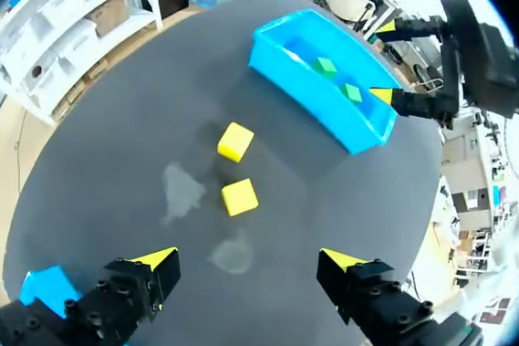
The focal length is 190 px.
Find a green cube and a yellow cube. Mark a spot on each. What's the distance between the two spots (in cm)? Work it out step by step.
Green cube: at (323, 65), depth ≈ 25.0 cm
Yellow cube: at (235, 140), depth ≈ 21.1 cm
Difference across the image ≈ 19.3 cm
Depth difference = 25.0 − 21.1 = 3.9 cm
Distance = √(difference across the image² + depth difference²) = √(19.3² + 3.9²) = 19.7 cm
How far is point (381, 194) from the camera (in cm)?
27.2
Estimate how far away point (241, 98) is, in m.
0.26
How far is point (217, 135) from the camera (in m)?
0.24
